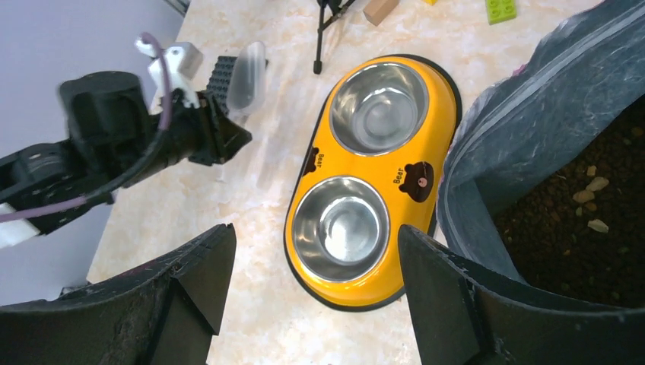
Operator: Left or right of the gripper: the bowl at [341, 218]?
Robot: right
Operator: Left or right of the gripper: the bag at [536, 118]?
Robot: right
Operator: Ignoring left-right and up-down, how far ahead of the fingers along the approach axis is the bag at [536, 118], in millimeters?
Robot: 38 millimeters
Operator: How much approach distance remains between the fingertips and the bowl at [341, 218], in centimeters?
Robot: 18.7 centimeters
